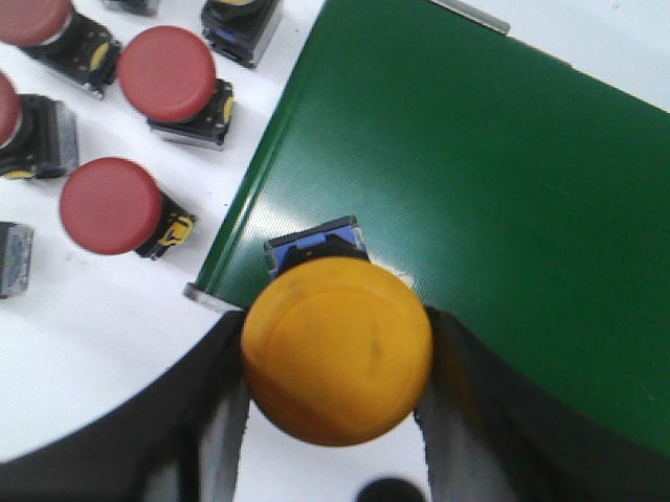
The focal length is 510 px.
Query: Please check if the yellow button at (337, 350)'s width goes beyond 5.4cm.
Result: No.
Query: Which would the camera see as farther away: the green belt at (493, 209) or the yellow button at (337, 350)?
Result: I think the green belt.
